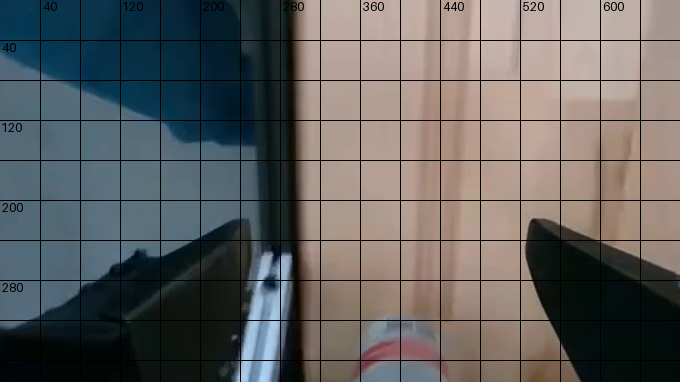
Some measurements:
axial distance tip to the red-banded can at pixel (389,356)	7.9 centimetres
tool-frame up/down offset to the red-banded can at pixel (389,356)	Down by 11.8 centimetres
